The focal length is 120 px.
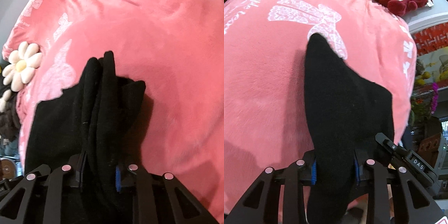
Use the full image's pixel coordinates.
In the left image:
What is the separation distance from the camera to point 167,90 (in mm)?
135

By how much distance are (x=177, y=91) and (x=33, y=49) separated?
3.756ft

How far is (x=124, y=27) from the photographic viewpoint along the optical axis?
0.736 ft

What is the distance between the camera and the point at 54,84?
30.5cm

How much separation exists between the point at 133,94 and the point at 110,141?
0.06m

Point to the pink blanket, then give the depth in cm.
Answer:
(186, 85), 12.1 cm

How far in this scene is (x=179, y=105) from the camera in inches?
4.79

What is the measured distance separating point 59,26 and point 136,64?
0.86 meters

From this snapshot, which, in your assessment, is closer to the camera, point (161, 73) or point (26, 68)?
point (161, 73)

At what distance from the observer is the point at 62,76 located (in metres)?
0.28

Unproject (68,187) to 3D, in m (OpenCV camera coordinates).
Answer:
(-0.027, 0.048, 0.061)

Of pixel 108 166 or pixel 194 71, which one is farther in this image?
pixel 194 71

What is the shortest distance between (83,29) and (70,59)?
0.16m

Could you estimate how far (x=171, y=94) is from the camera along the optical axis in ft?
0.43

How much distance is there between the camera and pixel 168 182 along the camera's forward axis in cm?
6.4

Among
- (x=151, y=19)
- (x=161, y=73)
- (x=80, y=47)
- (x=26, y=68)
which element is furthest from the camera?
(x=26, y=68)

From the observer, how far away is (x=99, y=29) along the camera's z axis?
27.8 centimetres

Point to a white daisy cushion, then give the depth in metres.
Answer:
(22, 66), 0.801 metres

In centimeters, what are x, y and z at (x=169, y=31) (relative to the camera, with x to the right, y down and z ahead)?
(10.4, -13.9, 15.3)
